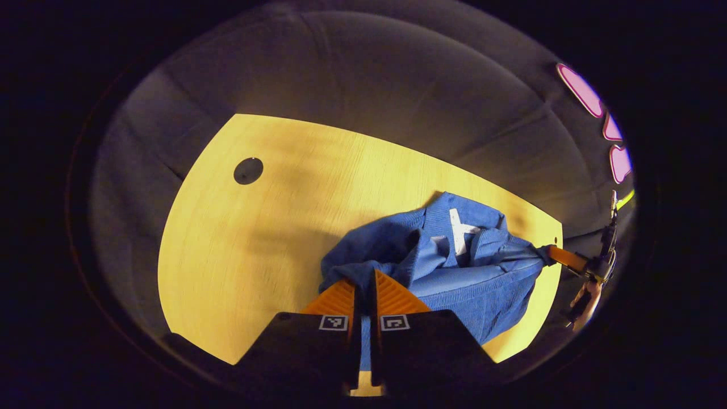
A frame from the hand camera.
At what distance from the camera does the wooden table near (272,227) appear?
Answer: 10.3 inches
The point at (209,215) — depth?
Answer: 9.8 inches
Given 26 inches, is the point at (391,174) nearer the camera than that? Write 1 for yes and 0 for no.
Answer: 1
